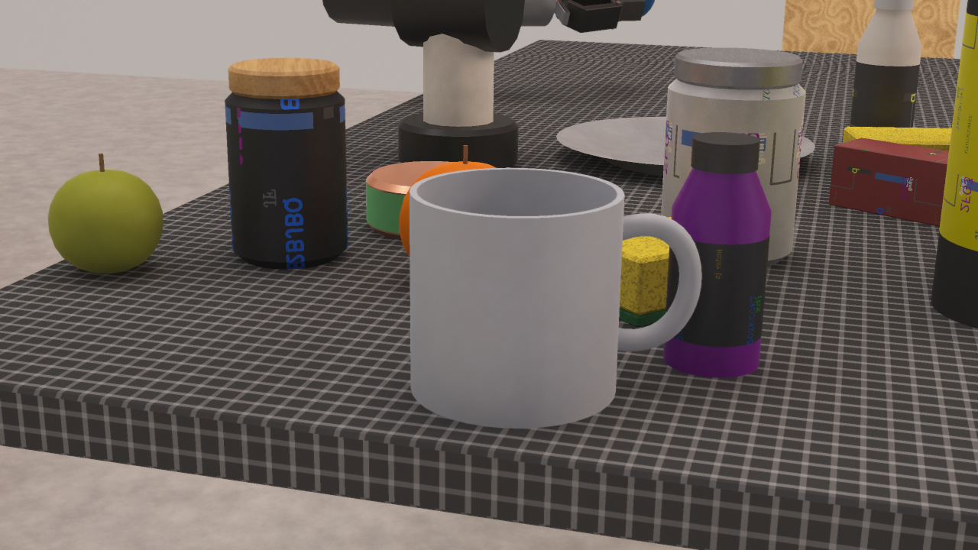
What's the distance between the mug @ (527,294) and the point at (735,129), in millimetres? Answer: 256 mm.
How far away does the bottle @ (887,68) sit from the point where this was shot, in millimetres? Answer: 988 mm.
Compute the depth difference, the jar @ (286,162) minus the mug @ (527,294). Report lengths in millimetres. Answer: 202 mm.
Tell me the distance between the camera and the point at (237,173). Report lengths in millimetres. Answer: 716 mm.
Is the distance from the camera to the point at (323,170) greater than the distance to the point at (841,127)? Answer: No.
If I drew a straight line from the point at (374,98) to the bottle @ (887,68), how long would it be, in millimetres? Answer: 4627 mm.
